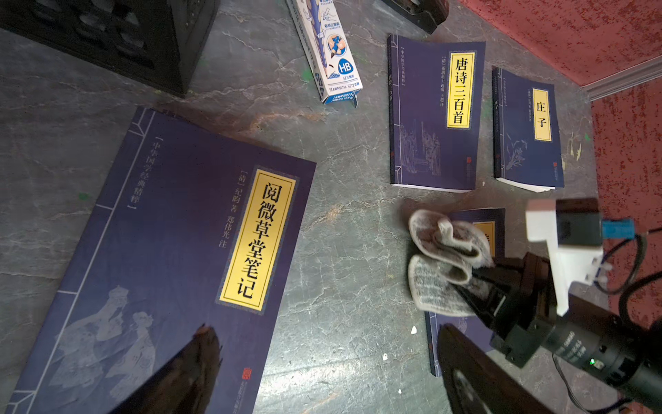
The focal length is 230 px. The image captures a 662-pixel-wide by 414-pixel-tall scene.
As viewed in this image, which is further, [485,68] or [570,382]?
[570,382]

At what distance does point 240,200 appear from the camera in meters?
0.17

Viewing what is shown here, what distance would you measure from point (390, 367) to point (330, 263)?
135mm

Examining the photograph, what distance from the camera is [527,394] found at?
61 mm

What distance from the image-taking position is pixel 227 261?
6.50 inches

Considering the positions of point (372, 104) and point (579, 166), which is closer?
point (372, 104)

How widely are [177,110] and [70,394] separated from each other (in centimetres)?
18.7

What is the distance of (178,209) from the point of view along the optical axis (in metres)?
0.16

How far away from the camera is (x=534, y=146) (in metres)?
0.41

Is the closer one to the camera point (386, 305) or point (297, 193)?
point (297, 193)

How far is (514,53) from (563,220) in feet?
1.38

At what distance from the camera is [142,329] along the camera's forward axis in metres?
0.15

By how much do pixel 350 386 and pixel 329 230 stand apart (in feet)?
0.50

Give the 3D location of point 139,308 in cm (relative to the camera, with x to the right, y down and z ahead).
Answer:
(-12.1, 6.2, 14.9)

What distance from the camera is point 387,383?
260mm

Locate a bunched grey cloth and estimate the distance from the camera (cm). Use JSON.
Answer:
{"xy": [440, 257], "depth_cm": 26.6}

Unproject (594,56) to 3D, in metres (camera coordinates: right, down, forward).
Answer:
(0.596, -0.313, 0.520)

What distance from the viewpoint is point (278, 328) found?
0.21 metres
